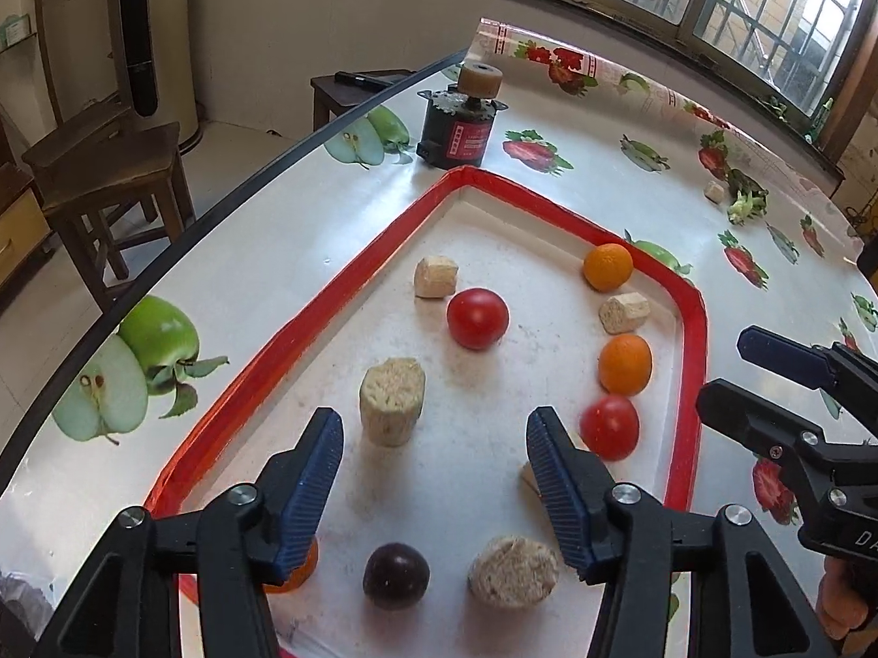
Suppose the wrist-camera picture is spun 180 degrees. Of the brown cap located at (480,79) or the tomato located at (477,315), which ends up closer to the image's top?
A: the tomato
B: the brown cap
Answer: A
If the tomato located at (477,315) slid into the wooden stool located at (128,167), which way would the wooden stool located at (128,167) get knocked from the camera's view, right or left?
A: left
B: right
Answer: A
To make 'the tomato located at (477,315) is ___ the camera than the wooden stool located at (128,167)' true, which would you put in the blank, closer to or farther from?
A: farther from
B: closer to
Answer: B
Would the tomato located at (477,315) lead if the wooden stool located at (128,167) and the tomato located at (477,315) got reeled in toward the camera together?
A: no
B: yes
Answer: B
